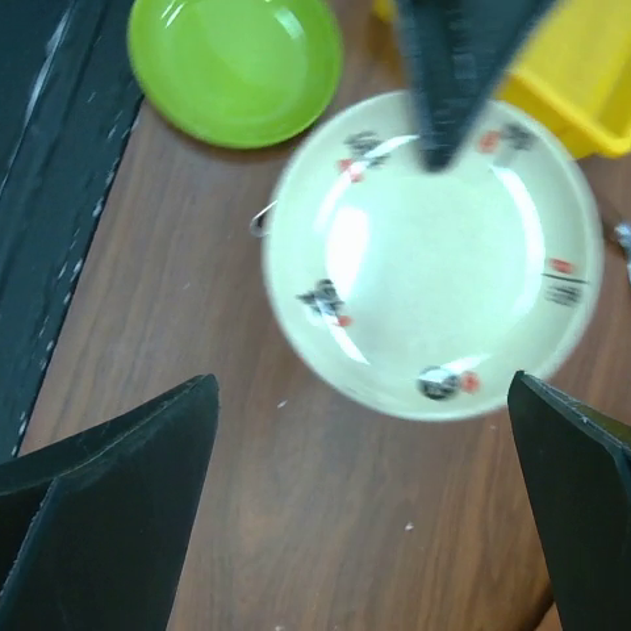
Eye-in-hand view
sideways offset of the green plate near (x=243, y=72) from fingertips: 9.3 cm left
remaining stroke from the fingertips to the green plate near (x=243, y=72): 31.5 cm
